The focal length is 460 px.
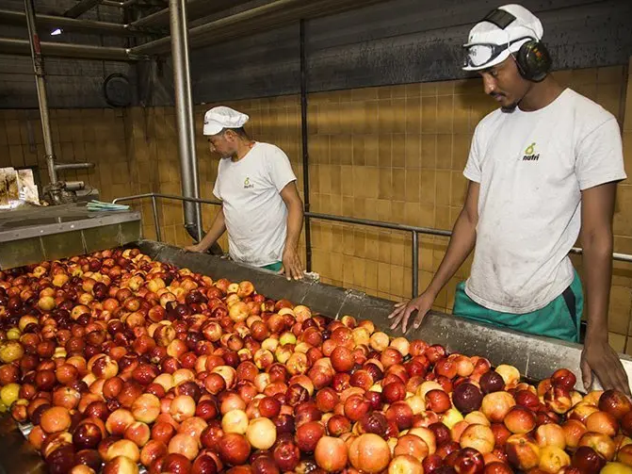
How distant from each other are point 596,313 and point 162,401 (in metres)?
1.76

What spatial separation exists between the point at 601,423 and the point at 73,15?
7803 mm

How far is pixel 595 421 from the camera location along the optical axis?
5.09 ft

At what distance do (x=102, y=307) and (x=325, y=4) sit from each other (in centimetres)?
325

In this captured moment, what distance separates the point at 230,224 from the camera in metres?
3.68

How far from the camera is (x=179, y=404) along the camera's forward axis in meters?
1.83

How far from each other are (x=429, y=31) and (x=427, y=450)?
4263mm

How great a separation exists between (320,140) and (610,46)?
10.8 ft

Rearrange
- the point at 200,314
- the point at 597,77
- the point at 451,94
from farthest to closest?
the point at 451,94, the point at 597,77, the point at 200,314

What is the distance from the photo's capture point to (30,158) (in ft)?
23.7

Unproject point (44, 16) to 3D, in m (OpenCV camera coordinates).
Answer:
(-3.51, -2.85, 5.91)

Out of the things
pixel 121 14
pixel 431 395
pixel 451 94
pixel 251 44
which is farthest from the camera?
pixel 121 14

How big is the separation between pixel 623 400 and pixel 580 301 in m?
0.64

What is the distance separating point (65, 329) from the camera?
8.35ft

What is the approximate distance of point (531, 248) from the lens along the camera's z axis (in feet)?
6.76

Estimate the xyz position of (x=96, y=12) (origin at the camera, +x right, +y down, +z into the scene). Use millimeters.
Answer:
(-3658, -3736, 7618)

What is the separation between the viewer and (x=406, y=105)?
5024mm

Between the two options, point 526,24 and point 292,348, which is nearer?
point 526,24

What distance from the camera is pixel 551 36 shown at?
391cm

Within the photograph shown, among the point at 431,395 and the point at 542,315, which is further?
the point at 542,315

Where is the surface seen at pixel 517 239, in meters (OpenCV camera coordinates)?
(0.91, 0.01, 2.08)

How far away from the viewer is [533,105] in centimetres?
201

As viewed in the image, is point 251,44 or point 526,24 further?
point 251,44
